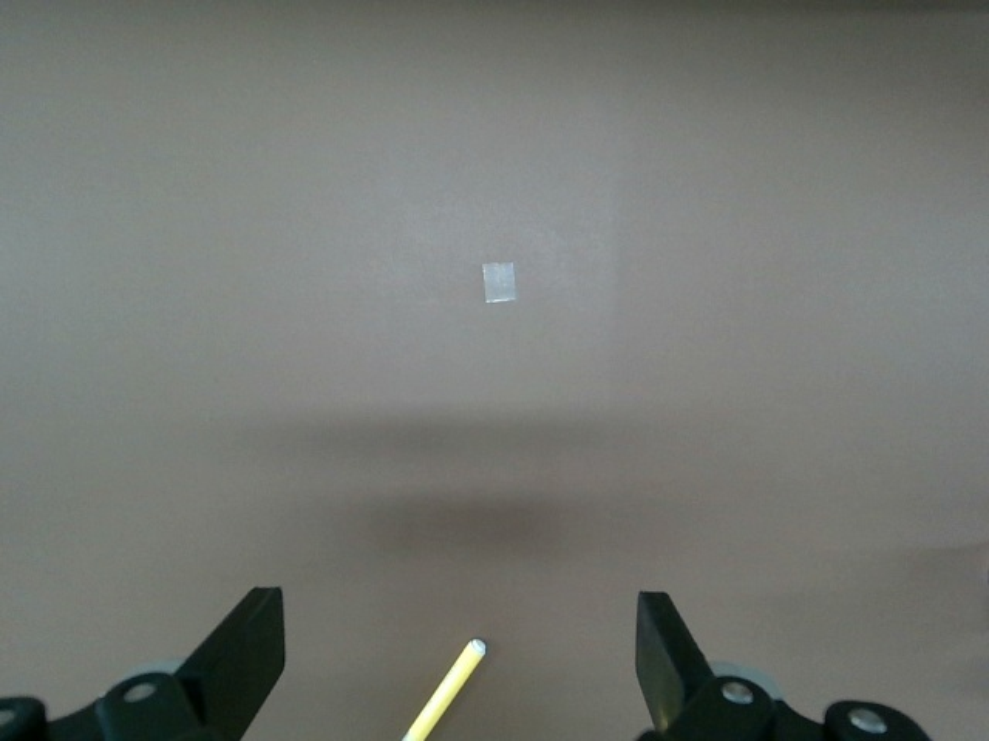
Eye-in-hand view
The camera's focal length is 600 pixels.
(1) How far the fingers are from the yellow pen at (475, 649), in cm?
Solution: 35.7
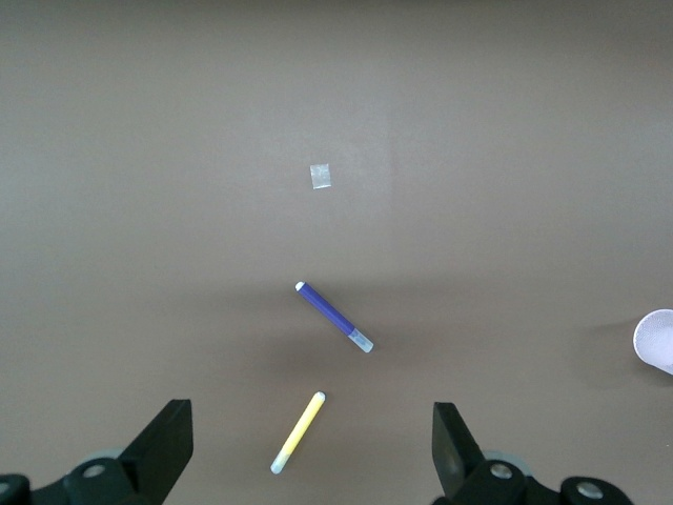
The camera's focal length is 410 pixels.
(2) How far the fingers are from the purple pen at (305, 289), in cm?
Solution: 37.6
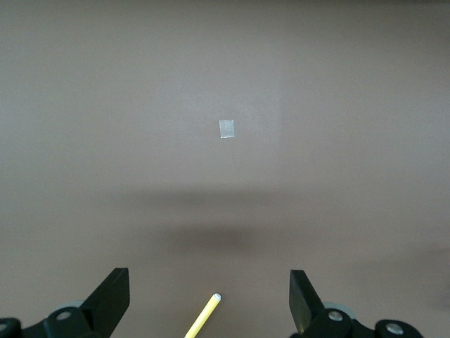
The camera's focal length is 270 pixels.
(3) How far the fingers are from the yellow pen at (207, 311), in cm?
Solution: 36.4
